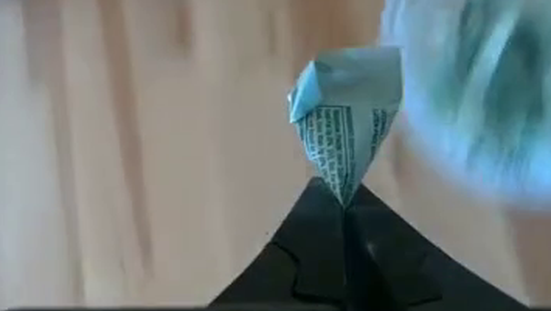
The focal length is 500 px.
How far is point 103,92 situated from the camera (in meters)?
0.302

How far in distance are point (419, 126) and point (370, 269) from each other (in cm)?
18.2

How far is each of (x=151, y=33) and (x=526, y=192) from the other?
0.221 meters

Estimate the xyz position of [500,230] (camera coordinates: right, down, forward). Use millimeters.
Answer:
(104, 35, 229)

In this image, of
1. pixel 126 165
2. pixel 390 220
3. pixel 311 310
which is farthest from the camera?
pixel 126 165

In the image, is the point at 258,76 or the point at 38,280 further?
the point at 38,280

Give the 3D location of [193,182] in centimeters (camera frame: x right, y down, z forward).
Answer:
(-4.4, 1.4, 27.7)

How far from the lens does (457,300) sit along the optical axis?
0.060 metres

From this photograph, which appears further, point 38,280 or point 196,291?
point 38,280

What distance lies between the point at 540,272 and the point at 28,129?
0.292m

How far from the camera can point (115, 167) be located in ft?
0.958

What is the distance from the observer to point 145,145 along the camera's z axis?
0.947 ft

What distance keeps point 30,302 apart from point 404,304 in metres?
0.287

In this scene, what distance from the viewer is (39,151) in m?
0.309

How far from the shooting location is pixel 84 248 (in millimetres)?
290

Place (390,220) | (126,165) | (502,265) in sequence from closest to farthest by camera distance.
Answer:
(390,220)
(502,265)
(126,165)

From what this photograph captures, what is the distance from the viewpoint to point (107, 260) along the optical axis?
28.5cm

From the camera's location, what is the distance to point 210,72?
0.931ft

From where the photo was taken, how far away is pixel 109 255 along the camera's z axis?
285 millimetres

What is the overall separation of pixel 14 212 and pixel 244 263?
0.484ft

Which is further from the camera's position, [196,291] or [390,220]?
[196,291]

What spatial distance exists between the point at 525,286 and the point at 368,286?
17.9cm

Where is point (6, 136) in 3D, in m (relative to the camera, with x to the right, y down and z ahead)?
(-0.166, -0.012, 0.317)
